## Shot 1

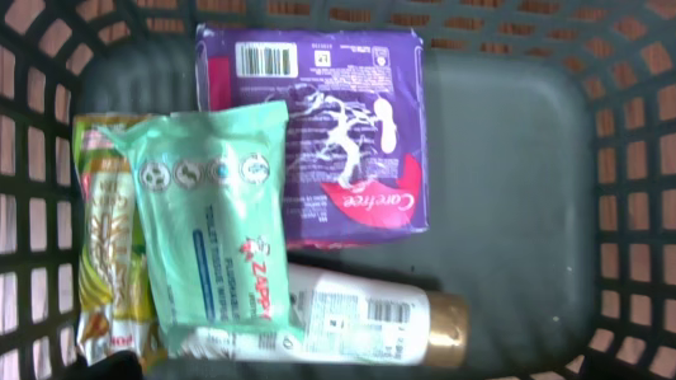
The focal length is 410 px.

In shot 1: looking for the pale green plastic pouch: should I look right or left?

Left

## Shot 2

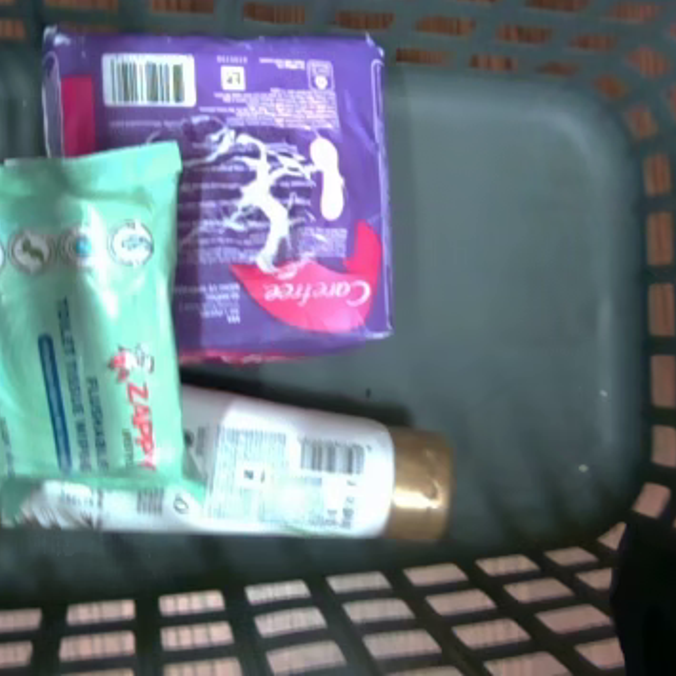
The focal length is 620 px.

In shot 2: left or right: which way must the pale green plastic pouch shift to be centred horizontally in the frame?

Right

